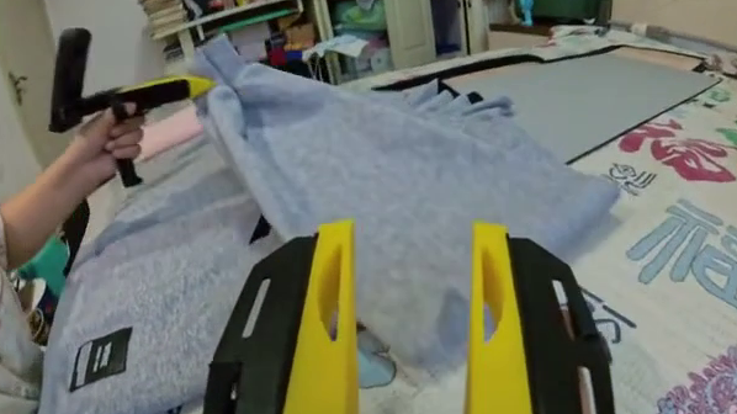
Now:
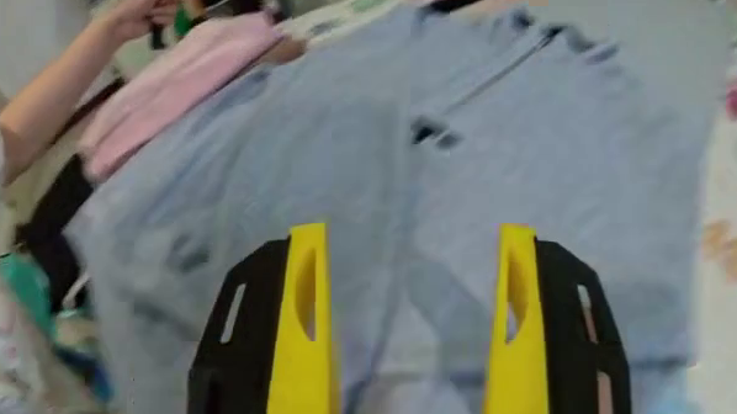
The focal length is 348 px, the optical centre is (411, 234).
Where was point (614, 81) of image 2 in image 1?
[492, 119]
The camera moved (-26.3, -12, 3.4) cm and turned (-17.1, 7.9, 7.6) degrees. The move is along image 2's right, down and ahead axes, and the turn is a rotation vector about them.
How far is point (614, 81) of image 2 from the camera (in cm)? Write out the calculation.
Same point in image 1: (492, 119)
Lens distortion: too large to triangulate
Depth by eye ≈ 41.8 cm
